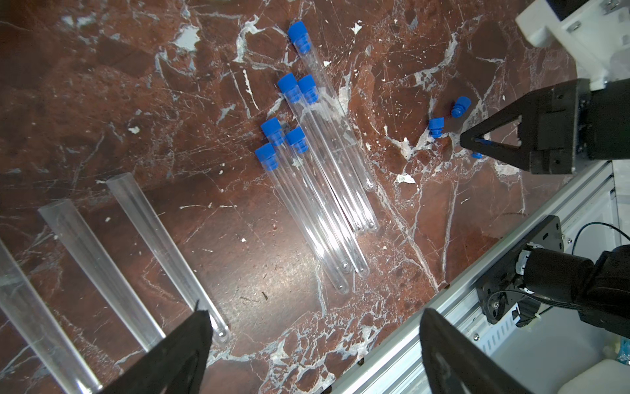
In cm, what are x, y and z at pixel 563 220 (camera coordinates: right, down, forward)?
(43.7, 4.1, 38.6)

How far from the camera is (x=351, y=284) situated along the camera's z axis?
24.0 centimetres

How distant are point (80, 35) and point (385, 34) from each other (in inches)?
10.15

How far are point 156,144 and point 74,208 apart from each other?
0.066 metres

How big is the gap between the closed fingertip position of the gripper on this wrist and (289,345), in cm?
15.4

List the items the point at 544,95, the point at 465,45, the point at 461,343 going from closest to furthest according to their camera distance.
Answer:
the point at 461,343, the point at 544,95, the point at 465,45

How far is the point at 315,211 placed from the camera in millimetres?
218

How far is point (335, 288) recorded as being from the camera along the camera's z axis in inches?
8.99

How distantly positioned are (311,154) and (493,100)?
28.3 cm

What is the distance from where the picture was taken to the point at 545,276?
0.297m

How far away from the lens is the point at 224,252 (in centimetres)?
19.2

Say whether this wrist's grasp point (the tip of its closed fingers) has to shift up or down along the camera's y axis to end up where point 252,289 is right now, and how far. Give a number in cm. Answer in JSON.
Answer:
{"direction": "down", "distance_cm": 3.0}

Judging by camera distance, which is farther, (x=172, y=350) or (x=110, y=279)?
(x=110, y=279)

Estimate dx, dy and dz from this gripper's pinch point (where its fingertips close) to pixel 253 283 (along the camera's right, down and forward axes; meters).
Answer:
(-0.056, 0.025, 0.107)

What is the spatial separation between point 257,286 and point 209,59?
0.186 m

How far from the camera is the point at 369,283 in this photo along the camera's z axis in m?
0.249

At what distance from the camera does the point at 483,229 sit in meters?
0.314

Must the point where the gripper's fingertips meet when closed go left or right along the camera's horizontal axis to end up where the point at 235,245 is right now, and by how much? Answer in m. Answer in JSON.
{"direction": "left", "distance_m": 0.069}

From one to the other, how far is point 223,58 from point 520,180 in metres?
0.429

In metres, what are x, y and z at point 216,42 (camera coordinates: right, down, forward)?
(-0.079, -0.117, 0.180)

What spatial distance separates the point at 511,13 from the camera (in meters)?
0.307

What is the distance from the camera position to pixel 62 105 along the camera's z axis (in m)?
0.149

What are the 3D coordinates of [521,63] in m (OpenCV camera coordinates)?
(0.303, -0.182, 0.322)

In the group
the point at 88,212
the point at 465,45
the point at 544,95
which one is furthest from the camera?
the point at 465,45

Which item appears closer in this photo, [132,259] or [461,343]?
[461,343]

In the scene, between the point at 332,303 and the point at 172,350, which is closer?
the point at 172,350

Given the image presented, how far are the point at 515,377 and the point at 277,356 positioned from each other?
1.370 feet
